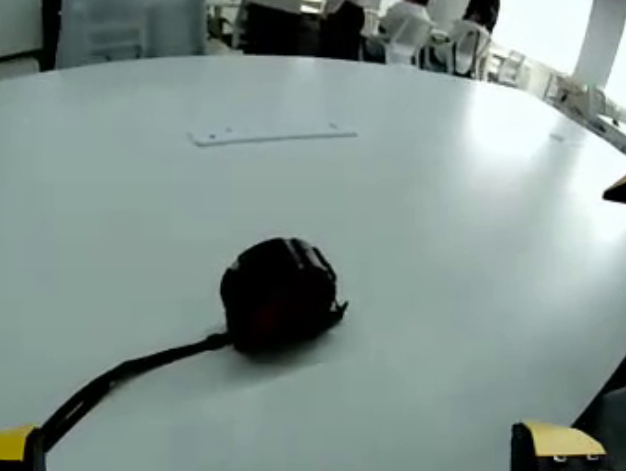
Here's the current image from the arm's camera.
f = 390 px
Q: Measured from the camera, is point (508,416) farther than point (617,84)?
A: No.
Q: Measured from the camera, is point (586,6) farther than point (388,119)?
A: Yes.
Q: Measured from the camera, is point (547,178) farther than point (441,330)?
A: Yes.
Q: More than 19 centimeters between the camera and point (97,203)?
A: Yes.
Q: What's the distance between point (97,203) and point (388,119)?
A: 57.4 centimeters.
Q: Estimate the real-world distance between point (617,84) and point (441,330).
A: 501.0 centimeters.
